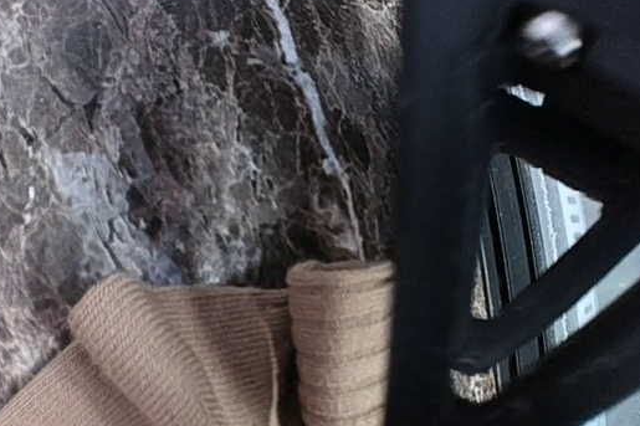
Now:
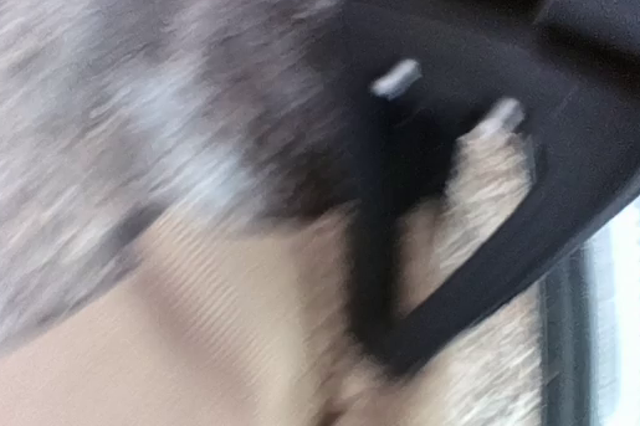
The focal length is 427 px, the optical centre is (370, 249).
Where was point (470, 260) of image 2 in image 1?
moved
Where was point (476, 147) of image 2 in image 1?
hidden
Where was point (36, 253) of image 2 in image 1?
out of view
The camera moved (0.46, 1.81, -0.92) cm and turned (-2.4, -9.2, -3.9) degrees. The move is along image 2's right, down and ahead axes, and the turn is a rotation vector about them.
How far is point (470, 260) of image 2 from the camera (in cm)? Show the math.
In image 1: it moved, so can't triangulate
Depth by eye ≈ 8.1 cm
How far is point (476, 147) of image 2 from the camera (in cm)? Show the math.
In image 1: hidden, so can't triangulate
Depth by eye ≈ 14.4 cm
